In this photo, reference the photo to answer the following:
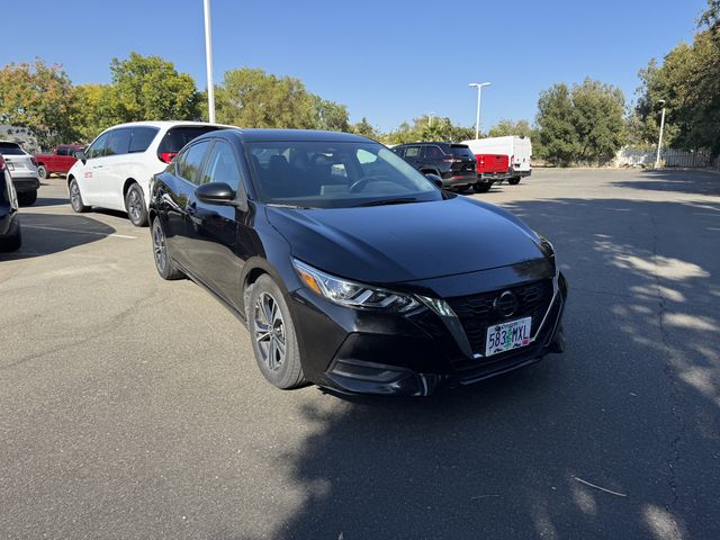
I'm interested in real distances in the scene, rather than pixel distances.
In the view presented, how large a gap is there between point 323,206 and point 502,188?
19.0m

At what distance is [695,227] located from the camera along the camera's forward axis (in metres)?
9.96

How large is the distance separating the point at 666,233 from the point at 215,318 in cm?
824

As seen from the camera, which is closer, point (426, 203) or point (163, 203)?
point (426, 203)

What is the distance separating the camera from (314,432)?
9.43 feet

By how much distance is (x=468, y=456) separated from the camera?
2.65m

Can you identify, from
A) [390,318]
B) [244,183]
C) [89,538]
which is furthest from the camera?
[244,183]

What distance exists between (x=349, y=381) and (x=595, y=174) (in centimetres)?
3961

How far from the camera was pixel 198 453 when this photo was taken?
8.83ft

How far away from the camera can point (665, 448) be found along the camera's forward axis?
107 inches

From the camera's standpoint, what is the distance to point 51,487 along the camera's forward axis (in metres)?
2.42

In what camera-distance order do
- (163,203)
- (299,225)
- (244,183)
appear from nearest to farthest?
(299,225), (244,183), (163,203)

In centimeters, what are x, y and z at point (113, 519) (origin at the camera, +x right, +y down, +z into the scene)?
(-104, 105, 222)

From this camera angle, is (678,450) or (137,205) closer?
(678,450)

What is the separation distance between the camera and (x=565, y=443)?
108 inches

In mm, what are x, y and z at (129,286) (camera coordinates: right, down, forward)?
(-2507, 178, 5727)

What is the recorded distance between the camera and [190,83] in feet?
135

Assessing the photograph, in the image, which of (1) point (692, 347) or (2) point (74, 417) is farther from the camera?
(1) point (692, 347)

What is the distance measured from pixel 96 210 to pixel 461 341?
11.1 meters

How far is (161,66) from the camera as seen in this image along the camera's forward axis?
39.8 metres

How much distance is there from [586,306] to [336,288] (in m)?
3.22

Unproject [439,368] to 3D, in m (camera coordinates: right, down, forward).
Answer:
(0.40, 0.50, 2.65)

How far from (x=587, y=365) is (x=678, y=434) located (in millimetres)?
897
